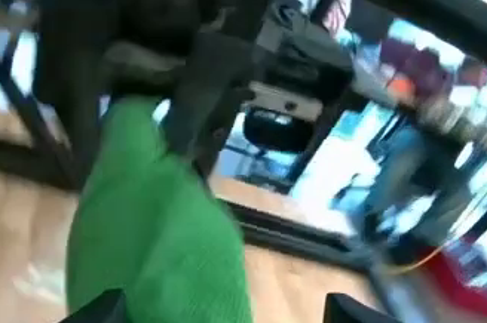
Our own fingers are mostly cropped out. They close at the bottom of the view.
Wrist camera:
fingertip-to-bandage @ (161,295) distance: 17 mm.
